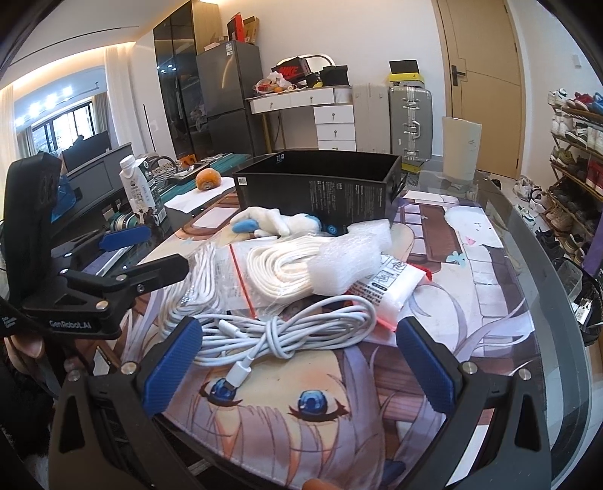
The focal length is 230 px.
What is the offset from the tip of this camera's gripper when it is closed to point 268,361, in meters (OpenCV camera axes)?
(-0.022, 0.038, 0.013)

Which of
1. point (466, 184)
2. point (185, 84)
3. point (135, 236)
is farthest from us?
point (185, 84)

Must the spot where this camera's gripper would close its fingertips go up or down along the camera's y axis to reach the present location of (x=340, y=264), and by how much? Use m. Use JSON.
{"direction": "up", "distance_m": 0.028}

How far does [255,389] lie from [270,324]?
0.044m

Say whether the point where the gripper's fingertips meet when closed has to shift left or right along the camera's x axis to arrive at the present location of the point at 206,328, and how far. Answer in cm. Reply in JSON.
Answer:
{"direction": "left", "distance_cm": 6.6}

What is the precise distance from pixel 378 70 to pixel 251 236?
7.534 feet

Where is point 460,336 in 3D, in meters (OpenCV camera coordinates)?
(0.118, 0.063, 0.131)

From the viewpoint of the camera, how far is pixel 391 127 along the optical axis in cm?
159.0

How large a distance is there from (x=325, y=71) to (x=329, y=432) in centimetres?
219.4

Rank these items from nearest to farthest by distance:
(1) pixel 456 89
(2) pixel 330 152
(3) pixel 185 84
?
(2) pixel 330 152 → (1) pixel 456 89 → (3) pixel 185 84

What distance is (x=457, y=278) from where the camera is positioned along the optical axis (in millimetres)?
177

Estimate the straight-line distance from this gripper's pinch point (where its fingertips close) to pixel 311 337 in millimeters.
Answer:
25

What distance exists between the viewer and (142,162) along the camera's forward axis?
0.307m

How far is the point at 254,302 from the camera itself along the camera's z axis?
0.542 feet

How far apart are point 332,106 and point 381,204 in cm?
190.7

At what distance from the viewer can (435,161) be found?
6.160 ft

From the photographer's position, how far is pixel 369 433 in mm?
93

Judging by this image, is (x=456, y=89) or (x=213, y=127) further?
(x=213, y=127)

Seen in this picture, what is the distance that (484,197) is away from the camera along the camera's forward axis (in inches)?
12.29

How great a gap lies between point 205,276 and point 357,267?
0.385ft

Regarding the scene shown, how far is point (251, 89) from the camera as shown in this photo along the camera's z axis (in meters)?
1.928

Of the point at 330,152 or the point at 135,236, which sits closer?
the point at 135,236

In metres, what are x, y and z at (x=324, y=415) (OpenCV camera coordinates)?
(0.014, 0.094, 0.107)

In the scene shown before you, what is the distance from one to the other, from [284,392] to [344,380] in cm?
3.7

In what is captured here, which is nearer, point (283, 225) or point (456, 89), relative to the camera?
point (283, 225)

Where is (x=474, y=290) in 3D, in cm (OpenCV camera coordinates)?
(15.7, 3.5, 16.2)

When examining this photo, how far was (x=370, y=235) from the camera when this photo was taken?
0.164 m
